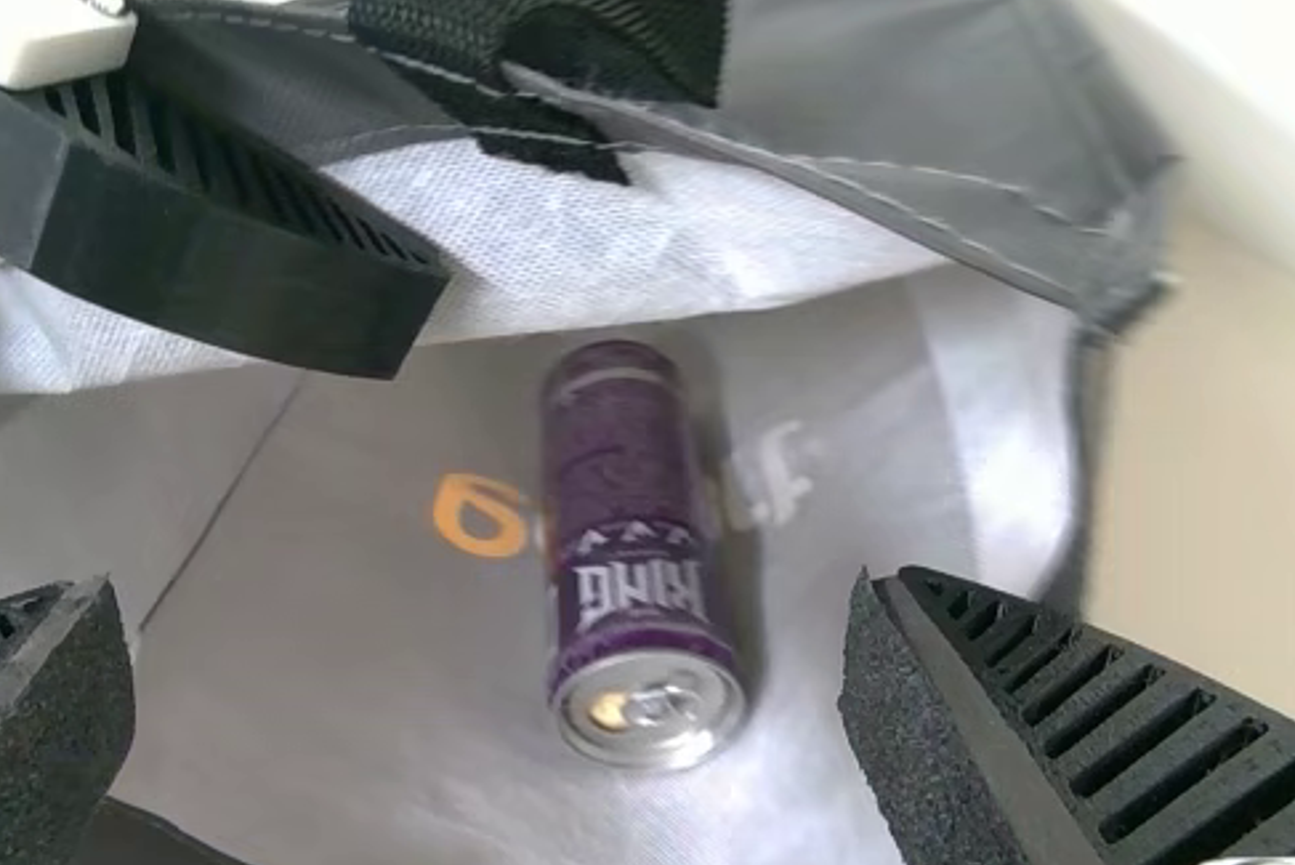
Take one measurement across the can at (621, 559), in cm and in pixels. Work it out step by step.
Physical size ≈ 4.9 cm
Edges: (548, 575), (707, 541)
Size in the image = √((707 − 548)² + (575 − 541)²) = 163 px
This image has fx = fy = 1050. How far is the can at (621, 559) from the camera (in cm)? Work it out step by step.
Distance = focal length × physical size ÷ size in the image = 1050 × 4.9 ÷ 163 = 31.6 cm
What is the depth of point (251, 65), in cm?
16.4
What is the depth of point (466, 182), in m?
0.17
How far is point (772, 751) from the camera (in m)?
0.31
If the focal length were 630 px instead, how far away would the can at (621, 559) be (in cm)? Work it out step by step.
Distance = focal length × physical size ÷ size in the image = 630 × 4.9 ÷ 163 = 18.9 cm
